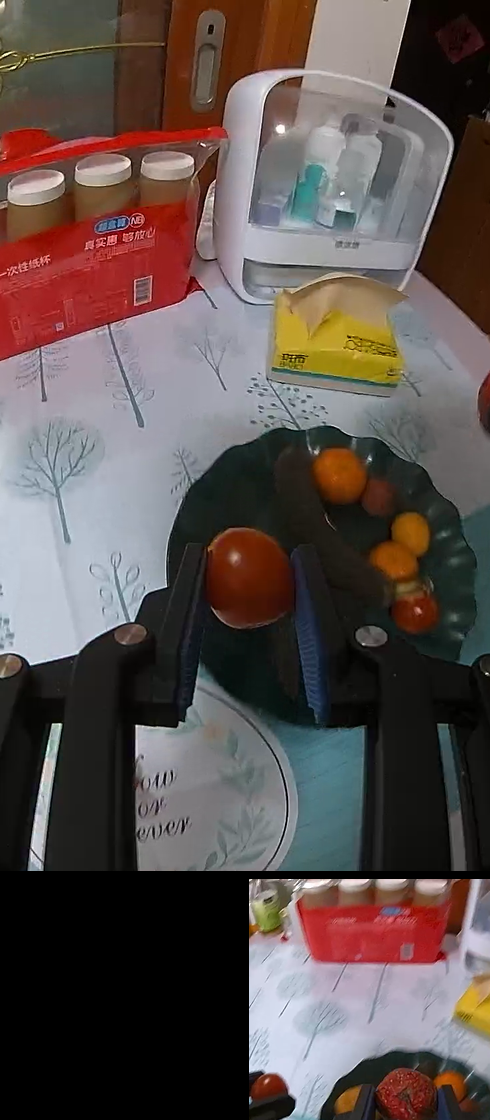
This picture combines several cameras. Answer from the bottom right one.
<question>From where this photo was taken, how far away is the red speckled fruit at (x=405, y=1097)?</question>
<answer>around 11.2 cm</answer>
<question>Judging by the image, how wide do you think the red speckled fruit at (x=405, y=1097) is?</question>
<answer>around 2.8 cm</answer>
